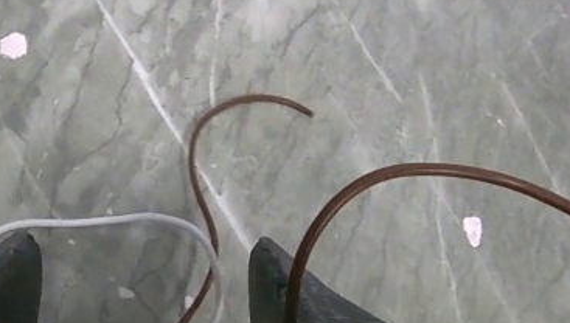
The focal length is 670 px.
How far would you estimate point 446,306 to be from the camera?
22.5 centimetres

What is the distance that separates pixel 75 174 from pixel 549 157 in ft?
0.595

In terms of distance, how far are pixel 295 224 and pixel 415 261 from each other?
0.150ft

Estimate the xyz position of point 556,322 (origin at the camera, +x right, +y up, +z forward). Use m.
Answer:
(0.094, -0.057, 0.252)

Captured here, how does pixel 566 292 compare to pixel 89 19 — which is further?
pixel 566 292

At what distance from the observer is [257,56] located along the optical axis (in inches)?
7.94

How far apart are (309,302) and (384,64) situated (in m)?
0.139

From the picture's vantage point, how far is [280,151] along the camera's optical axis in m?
0.200

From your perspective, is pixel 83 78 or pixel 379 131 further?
pixel 379 131

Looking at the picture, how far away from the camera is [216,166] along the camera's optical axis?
0.613 ft

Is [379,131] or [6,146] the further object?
[379,131]

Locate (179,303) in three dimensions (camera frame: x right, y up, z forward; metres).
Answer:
(-0.028, -0.037, 0.173)

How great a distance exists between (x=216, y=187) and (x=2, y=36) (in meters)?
0.069

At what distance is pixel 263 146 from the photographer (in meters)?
0.197

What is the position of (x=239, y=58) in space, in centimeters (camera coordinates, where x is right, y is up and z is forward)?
(-1.4, 3.0, 19.8)

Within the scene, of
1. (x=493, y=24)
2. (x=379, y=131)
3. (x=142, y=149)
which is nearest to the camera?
(x=142, y=149)

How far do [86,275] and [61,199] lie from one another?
20 millimetres

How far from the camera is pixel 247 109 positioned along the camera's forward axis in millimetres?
196

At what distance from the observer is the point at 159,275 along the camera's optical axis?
0.561 feet

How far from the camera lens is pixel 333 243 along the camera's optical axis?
204mm

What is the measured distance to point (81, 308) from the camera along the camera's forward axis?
0.158 meters

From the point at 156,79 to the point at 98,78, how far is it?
1.7cm

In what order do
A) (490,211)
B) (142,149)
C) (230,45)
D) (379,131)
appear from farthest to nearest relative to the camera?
1. (490,211)
2. (379,131)
3. (230,45)
4. (142,149)
